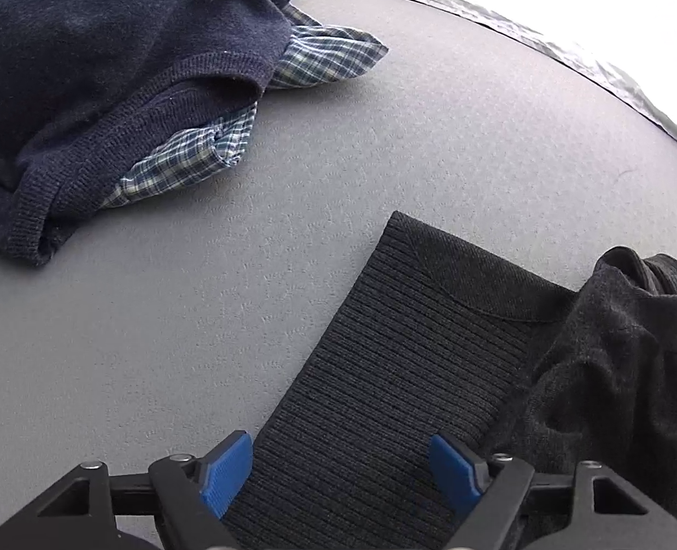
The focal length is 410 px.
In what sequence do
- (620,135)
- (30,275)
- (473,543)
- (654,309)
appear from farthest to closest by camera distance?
(620,135) → (30,275) → (654,309) → (473,543)

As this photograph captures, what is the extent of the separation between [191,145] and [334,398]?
15.4 centimetres

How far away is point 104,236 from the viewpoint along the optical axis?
0.714ft

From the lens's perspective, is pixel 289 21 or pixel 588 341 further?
pixel 289 21

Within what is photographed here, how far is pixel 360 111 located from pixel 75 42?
0.203 metres

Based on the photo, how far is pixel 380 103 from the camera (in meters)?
0.291

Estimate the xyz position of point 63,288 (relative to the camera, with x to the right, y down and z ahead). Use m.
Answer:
(-0.160, 0.001, 0.199)

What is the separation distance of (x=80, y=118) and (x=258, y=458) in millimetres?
232

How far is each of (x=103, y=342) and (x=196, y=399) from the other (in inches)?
2.45

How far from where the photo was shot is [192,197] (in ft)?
0.767

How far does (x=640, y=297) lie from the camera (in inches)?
6.66

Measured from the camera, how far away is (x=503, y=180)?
0.846 ft

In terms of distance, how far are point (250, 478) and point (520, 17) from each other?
537 mm

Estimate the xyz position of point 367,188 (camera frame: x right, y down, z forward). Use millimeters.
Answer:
(17, -52, 242)

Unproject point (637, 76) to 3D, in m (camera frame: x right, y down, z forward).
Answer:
(0.354, -0.260, 0.350)

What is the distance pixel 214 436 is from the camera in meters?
0.165

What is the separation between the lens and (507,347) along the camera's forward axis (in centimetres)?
19.0

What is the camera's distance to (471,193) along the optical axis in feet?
0.815

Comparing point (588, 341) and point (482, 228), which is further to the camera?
point (482, 228)

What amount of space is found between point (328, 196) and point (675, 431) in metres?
0.223

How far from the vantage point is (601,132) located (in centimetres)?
31.4

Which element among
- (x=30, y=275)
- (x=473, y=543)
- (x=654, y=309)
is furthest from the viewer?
(x=30, y=275)

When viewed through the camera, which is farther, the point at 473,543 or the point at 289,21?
the point at 289,21
